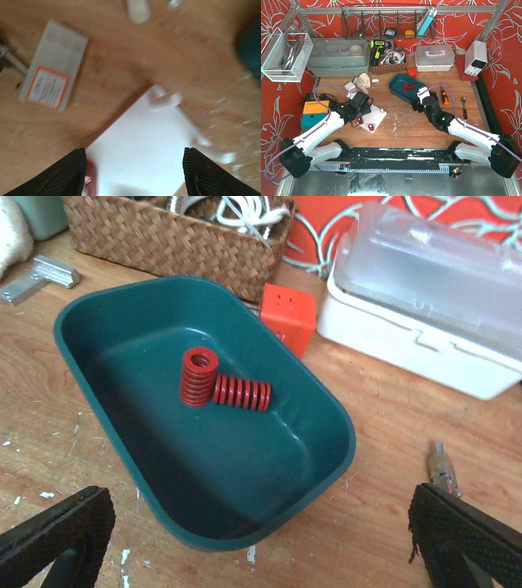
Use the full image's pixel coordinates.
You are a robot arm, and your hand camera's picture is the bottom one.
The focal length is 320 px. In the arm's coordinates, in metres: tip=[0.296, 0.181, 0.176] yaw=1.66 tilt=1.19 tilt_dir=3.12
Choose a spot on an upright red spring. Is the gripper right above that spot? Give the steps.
Upright red spring: at (196, 375)
Going straight down, the gripper lands at: (206, 586)
Error right in the picture ≈ -0.029 m
Error up in the picture ≈ 0.145 m
Picture right, in the arm's axes = (cos(yaw), sin(yaw)) = (cos(1.66), sin(1.66)) = (-0.089, 0.996)
Picture up, in the arm's axes = (-sin(yaw), cos(yaw)) = (-0.996, -0.089)
Move = error right · picture right + error up · picture up = -0.029 · (-0.089, 0.996) + 0.145 · (-0.996, -0.089) = (-0.142, -0.042) m
New position = tip + move = (0.296, 0.181) + (-0.142, -0.042) = (0.154, 0.139) m
Length of the move = √((-0.142)² + (-0.042)²) = 0.148 m
Lined up (within 0.02 m)? 0.148 ≥ 0.02, so no
